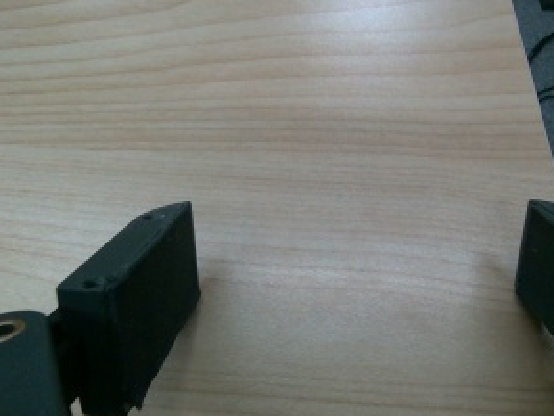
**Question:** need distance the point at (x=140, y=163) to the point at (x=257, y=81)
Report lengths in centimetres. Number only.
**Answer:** 5

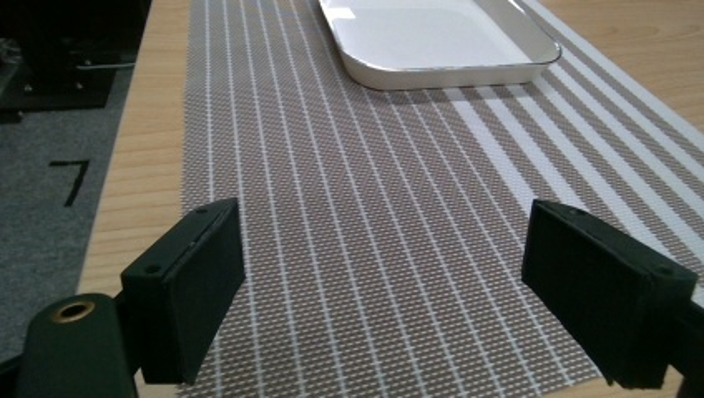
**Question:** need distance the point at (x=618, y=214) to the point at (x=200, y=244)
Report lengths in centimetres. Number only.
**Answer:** 19

